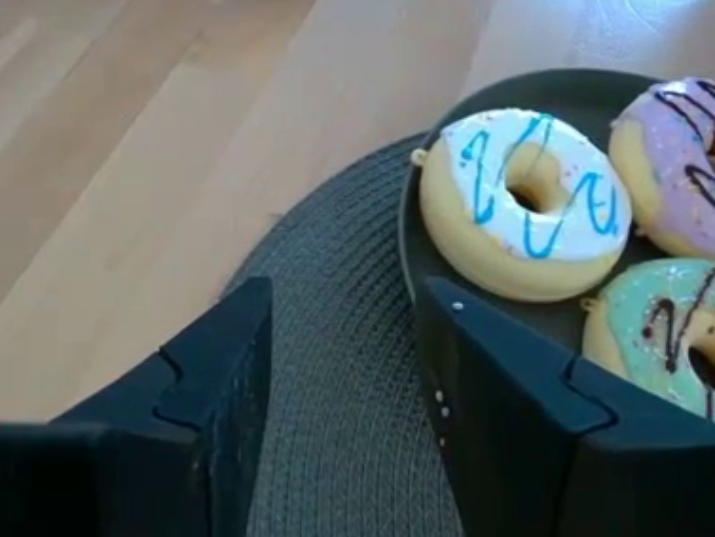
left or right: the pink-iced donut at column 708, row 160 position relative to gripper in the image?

right

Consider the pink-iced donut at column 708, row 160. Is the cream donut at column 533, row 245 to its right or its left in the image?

left

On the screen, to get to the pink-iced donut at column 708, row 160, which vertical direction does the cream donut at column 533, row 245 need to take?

up

